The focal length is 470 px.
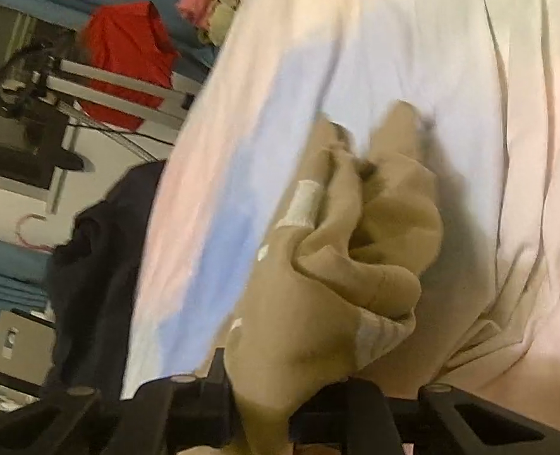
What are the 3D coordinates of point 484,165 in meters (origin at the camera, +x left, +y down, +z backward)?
(-0.089, -0.027, -0.191)

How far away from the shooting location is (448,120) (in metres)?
0.219

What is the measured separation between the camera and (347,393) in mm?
94

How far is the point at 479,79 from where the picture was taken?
0.206 meters

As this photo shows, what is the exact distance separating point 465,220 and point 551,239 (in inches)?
1.75

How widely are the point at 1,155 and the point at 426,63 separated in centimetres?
197.3

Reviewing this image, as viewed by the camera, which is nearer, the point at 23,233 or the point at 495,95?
the point at 495,95

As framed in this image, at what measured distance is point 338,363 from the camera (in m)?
0.101

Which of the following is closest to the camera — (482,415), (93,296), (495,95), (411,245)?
(482,415)

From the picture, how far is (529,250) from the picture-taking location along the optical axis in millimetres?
159

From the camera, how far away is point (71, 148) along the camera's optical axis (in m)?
1.757

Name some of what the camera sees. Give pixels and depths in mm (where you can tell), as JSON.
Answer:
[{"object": "metal rack", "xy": [118, 88]}, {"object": "dark garment", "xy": [99, 271], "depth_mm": 656}]

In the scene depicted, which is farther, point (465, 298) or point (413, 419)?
point (465, 298)

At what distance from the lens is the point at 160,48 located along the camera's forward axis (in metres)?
1.296

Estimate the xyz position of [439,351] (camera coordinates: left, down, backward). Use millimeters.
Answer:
(-63, 48, -175)

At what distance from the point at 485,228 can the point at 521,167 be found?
29 millimetres

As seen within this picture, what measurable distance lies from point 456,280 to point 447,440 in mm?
120

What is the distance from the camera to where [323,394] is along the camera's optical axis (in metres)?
0.100
